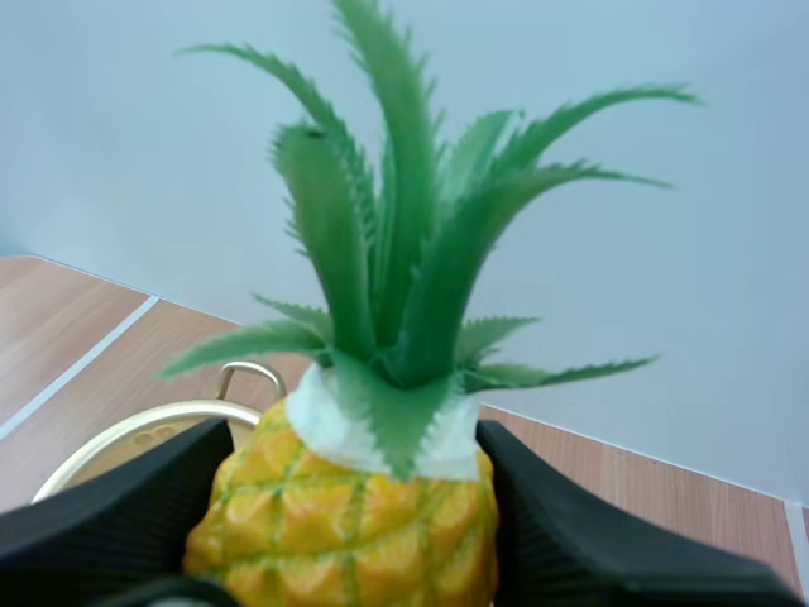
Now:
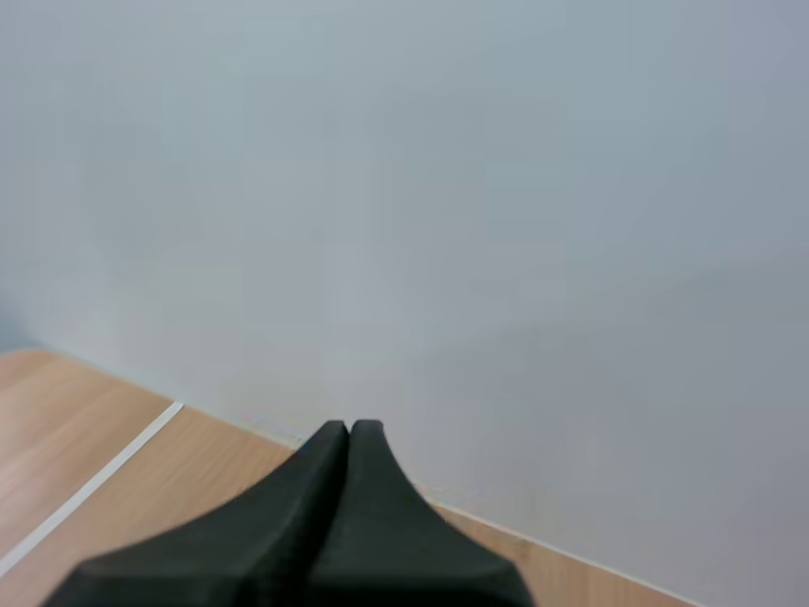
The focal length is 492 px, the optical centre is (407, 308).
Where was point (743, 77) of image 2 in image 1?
out of view
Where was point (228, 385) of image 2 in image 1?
[196, 278]
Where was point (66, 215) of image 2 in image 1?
[29, 121]
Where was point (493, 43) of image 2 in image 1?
out of view
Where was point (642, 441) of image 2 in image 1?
[534, 296]
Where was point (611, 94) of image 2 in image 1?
out of view
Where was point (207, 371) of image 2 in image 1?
[177, 266]
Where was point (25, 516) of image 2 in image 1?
[27, 386]
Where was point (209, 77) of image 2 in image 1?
out of view
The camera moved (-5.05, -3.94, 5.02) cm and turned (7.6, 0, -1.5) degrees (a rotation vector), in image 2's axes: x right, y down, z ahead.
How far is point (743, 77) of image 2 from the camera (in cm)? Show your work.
Match in image 1: out of view, so can't triangulate
Depth by eye ≈ 16.6 cm
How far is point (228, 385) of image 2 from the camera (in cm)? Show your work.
Match in image 1: (196, 278)
Lens distortion: small
Without the rotation = (196, 278) rotated by (-7.6, 0, 1.5) degrees = (196, 338)
Disparity in y = 338 - 385 = -47 px
Pixels from centre = 338 - 308 = 30 px
Depth = (focal length · move down - pixels from centre · move ahead) / disparity = (492 · (-3.94) - 30 · 5.02) / (-47) = (-1938.48 - 150.6) / (-47) = -2089.08 / (-47) = 44.4 cm
